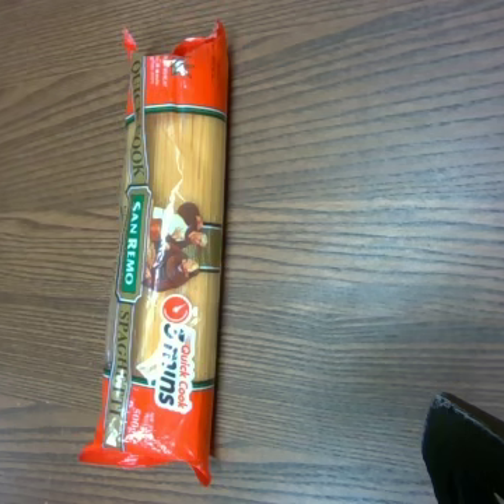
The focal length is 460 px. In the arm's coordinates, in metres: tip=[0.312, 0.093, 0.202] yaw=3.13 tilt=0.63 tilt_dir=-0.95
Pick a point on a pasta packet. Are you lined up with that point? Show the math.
Pasta packet: pixel (154, 426)
Going straight down, the gripper lands at: (334, 325)
Offset right in the picture ≈ -0.109 m
Offset up in the picture ≈ -0.067 m
Picture right, in the arm's axes = (cos(yaw), sin(yaw)) = (cos(3.13), sin(3.13)) = (-1.000, 0.012)
Picture up, in the arm's axes = (-sin(yaw), cos(yaw)) = (-0.012, -1.000)
Move = offset right × picture right + offset up × picture up = -0.109 × (-1.000, 0.012) + (-0.067) × (-0.012, -1.000) = (0.110, 0.066) m
Goal = tip + move = (0.312, 0.093) + (0.110, 0.066) = (0.422, 0.159) m
Distance to move = √(0.110² + 0.066²) = 0.128 m
Lined up (within 0.02 m)? 0.128 ≥ 0.02, so no
